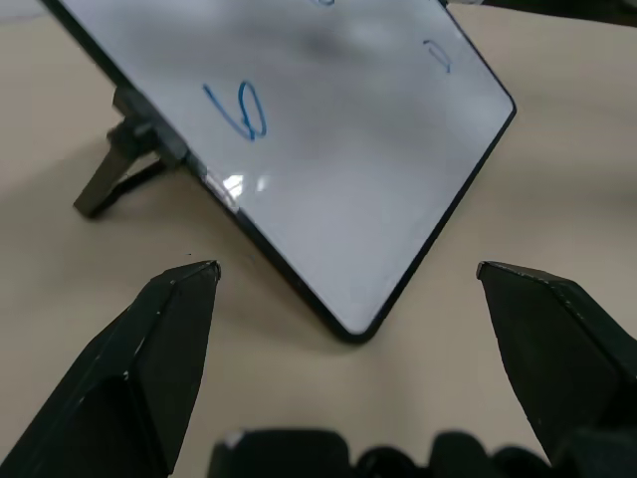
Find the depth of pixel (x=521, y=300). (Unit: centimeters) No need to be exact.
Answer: 8 cm
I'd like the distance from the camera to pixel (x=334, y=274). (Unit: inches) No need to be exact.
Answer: 7 in
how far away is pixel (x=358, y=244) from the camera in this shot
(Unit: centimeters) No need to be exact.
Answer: 18 cm
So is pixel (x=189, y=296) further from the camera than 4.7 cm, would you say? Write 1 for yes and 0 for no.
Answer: 1
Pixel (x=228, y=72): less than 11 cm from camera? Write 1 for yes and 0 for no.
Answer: 0
